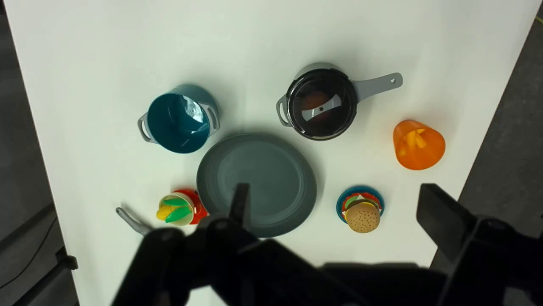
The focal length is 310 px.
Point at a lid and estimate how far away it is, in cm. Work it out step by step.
Pixel: (321, 94)
Opposite edges: (319, 68), (325, 139)
Apparent size = sqrt((325 - 319)**2 + (139 - 68)**2) = 71 px
True size ~ 11.4 cm
Distance from the camera = focal length * true size / apparent size = 310 * 11.4 / 71 = 49.8 cm
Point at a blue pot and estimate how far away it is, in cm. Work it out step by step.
Pixel: (180, 120)
Opposite edges: (158, 143), (208, 92)
Apparent size = sqrt((208 - 158)**2 + (143 - 92)**2) = 71 px
True size ~ 13.2 cm
Distance from the camera = focal length * true size / apparent size = 310 * 13.2 / 71 = 57.6 cm
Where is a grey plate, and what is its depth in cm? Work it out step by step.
Pixel: (253, 158)
Opposite edges: (204, 157), (312, 208)
Apparent size = sqrt((312 - 204)**2 + (208 - 157)**2) = 119 px
True size ~ 25.0 cm
Distance from the camera = focal length * true size / apparent size = 310 * 25.0 / 119 = 65.1 cm
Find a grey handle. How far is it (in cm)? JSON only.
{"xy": [370, 87], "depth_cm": 54.3}
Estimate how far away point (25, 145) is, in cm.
130.5
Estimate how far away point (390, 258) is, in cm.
72.6
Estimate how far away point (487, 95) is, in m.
0.547
